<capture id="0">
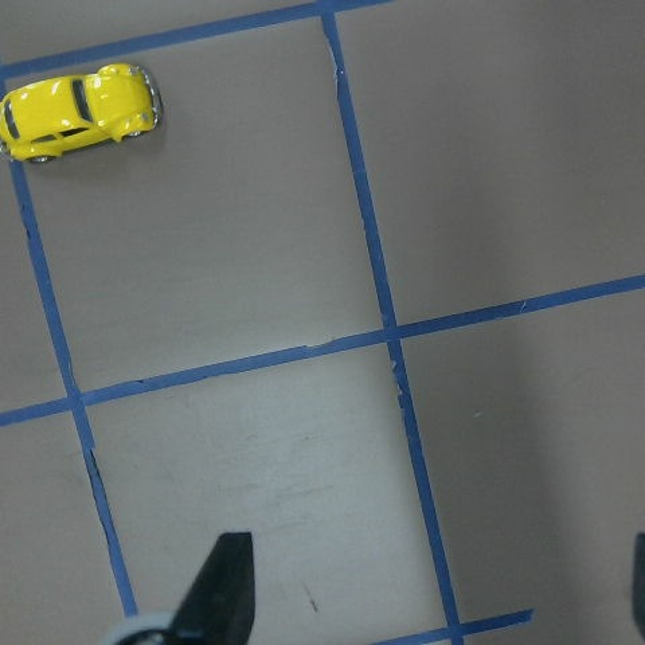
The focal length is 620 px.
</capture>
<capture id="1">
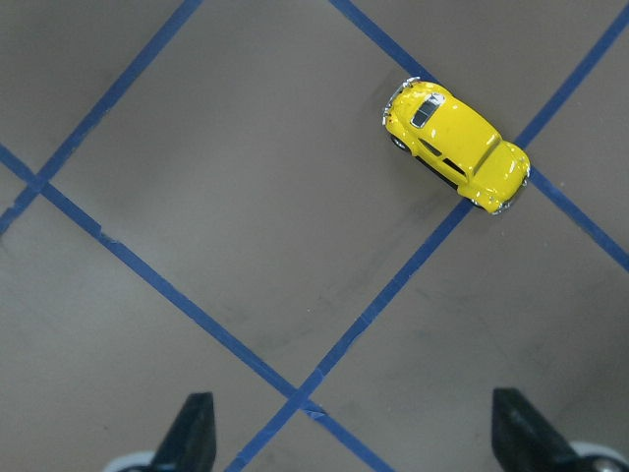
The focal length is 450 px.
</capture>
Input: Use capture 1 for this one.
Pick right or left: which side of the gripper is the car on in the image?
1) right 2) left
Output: 1
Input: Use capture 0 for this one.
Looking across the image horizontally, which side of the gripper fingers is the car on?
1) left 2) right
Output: 1
